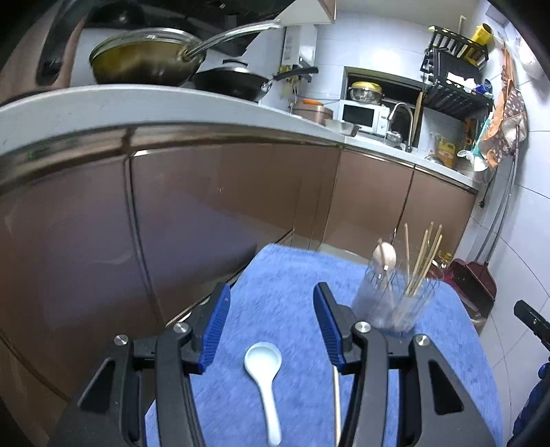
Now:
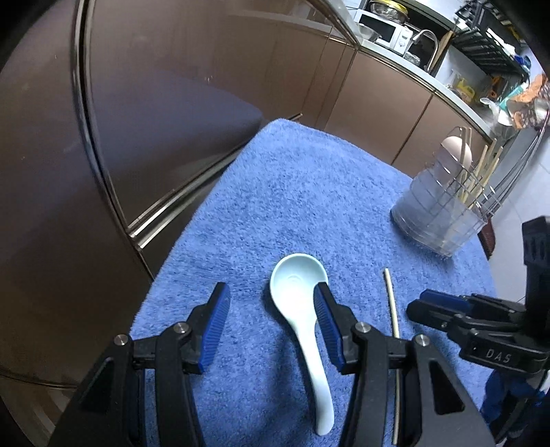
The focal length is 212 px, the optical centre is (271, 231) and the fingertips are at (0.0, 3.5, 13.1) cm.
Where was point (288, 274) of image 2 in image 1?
[258, 354]
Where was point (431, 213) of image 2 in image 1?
[373, 305]
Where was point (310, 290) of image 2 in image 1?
[271, 364]
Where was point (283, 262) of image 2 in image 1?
[253, 348]
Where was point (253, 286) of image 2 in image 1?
[238, 361]
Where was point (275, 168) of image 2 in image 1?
[260, 289]
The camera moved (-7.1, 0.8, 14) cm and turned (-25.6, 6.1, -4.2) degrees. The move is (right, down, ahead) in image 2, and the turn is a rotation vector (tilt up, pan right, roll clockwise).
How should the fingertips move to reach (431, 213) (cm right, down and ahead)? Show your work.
Match in image 1: (373, 305)
Lens distortion: too large to triangulate
Depth by eye ~ 21.1 cm
Right of the camera ~ 20.2 cm
Down from the camera ~ -2.4 cm
From the fingertips = (right, down, depth) - fingertips = (20.2, -2.4, 21.1) - (0.0, 3.5, 13.1) = (20.2, -5.9, 8.0) cm
If I closed now, would that point be between the fingertips? no
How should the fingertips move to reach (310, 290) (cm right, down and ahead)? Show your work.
Match in image 1: (271, 364)
Lens distortion: significant, but it mostly cancels in the depth
Without the rotation = (271, 364) rotated by (25.6, -6.1, 4.2) degrees = (244, 255)
Disparity in x = 244 - 310 = -66 px
Pixels from centre = 244 - 271 = -27 px
Depth = (focal length * move right - pixels from centre * move ahead) / disparity = (212 * (-7.1) - (-27) * 14) / (-66) = (-1505.2 - (-378)) / (-66) = -1127.2 / (-66) = 17.1 cm
Right of the camera ~ 3.2 cm
Down from the camera ~ 4.9 cm
From the fingertips = (right, down, depth) - fingertips = (3.2, 4.9, 17.1) - (0.0, 3.5, 13.1) = (3.2, 1.4, 4.0) cm
If I closed now, would that point be between the fingertips? no
